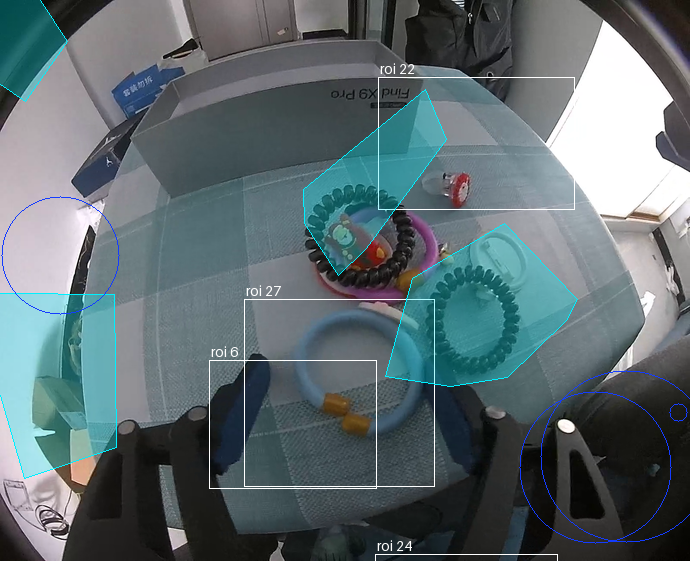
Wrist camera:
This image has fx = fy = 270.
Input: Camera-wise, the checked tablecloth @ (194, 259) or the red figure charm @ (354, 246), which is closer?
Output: red figure charm
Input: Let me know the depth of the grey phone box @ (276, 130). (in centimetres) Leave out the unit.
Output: 13.4
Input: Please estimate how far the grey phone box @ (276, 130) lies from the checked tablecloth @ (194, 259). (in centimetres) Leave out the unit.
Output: 9.2
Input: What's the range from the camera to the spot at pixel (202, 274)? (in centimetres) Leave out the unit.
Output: 13.5
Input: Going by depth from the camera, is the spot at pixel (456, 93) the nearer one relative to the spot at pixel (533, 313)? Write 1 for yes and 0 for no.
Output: 0
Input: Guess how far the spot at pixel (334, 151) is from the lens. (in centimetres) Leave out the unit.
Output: 16.0
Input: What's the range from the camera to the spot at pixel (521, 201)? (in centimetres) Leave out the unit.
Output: 15.6
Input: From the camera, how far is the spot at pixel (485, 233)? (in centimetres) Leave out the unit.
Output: 14.4
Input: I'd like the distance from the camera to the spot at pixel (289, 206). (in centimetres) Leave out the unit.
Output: 15.2
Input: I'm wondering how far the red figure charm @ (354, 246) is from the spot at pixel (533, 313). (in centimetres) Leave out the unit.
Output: 11.1
